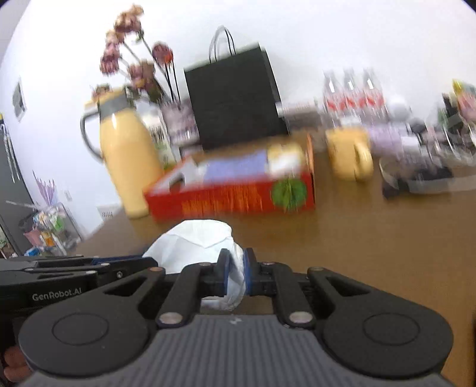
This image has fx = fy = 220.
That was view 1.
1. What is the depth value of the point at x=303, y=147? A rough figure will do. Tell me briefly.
Around 20 inches.
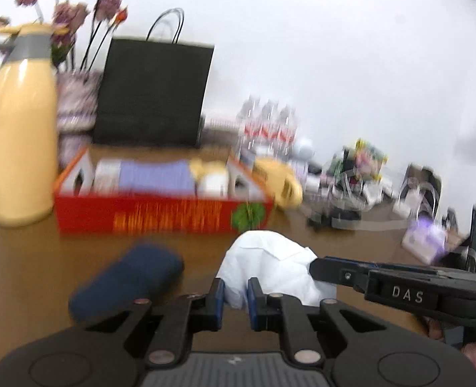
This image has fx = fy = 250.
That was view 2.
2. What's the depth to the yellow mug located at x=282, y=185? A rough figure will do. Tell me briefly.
Roughly 20 inches from the viewpoint.
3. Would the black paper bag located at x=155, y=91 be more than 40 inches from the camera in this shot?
No
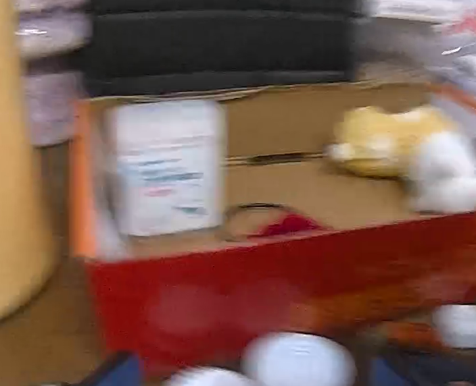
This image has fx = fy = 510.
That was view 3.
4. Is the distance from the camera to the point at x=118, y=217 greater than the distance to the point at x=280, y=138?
No
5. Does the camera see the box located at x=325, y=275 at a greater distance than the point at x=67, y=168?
No
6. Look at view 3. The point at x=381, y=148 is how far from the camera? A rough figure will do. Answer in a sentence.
The depth is 15 inches.
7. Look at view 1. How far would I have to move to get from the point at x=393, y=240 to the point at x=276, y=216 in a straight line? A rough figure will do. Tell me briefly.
Roughly 7 inches.
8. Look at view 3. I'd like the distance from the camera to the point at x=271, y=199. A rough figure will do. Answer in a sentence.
The point at x=271, y=199 sits about 15 inches away.
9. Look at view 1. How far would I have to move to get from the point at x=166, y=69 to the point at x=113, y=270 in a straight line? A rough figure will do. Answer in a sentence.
That's roughly 21 inches.
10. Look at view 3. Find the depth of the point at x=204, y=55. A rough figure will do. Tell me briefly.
19 inches from the camera.
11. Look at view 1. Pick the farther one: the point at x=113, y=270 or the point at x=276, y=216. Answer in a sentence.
The point at x=276, y=216 sits farther back.
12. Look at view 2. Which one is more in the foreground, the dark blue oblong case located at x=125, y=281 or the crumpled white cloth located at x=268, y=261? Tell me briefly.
The crumpled white cloth.
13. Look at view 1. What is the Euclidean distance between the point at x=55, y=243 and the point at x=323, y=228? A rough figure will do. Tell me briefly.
About 77 inches, straight-line.
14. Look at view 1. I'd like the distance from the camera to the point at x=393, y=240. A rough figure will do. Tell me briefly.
Looks like 9 inches.
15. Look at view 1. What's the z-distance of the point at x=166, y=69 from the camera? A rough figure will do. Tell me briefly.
Roughly 19 inches.
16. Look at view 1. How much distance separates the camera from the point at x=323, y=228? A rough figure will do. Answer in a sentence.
It's about 12 inches away.
